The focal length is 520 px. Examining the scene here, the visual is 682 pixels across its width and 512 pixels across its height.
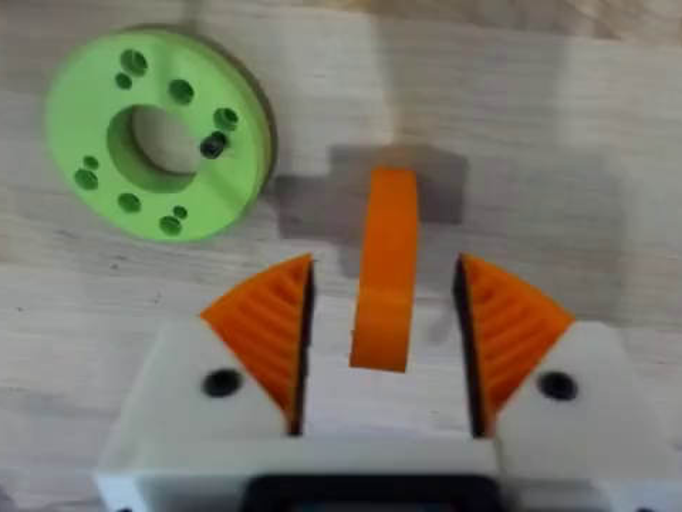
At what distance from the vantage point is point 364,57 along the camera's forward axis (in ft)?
0.687

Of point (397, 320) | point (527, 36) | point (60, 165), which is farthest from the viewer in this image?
point (60, 165)

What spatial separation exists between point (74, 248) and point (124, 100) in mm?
98

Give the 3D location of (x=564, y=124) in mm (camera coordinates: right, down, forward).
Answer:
(95, -56, 214)

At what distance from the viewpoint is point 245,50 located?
0.213m

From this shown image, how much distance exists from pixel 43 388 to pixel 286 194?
20.5cm

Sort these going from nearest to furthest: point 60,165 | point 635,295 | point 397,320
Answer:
point 397,320
point 60,165
point 635,295

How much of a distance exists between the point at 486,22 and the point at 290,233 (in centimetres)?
12.7

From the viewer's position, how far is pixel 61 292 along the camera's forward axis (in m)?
0.286

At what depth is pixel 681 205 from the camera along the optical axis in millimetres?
226

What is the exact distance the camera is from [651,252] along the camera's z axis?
0.240 meters

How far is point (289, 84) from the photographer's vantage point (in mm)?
218

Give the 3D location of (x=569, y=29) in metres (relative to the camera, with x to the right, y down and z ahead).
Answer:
(0.089, -0.088, 0.195)

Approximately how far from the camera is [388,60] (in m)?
0.209

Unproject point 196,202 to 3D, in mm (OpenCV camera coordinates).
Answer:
(-61, -23, 227)

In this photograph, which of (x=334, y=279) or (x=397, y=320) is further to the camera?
(x=334, y=279)

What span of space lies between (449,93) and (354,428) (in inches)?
8.16

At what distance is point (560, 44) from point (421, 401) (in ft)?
0.665

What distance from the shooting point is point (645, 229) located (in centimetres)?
23.4

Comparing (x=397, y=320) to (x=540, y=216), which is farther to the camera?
(x=540, y=216)

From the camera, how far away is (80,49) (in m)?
0.220

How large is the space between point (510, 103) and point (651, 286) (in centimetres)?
12.1
